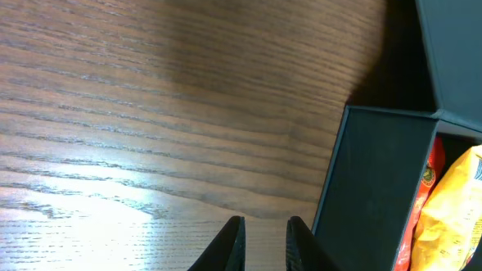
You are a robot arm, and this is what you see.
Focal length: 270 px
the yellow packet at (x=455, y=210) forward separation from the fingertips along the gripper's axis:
10.7 centimeters.
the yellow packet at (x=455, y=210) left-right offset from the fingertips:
Right: 16.8 centimeters.
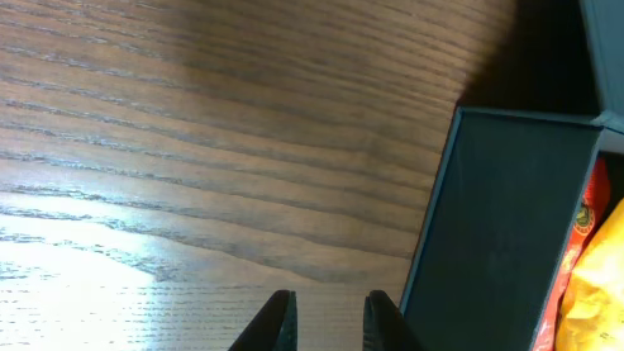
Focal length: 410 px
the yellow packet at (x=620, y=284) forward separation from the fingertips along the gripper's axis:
10.7 centimeters.
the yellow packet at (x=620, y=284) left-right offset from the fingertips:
Right: 16.7 centimeters.
